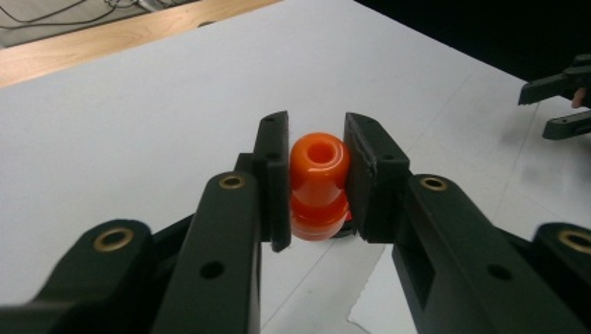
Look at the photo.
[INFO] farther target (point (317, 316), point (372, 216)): Point (317, 316)
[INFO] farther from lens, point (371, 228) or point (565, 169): Point (565, 169)
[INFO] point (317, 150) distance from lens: 10.4 cm
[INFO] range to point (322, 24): 44.7 cm
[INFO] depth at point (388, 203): 8.6 cm
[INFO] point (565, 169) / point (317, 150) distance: 35.6 cm
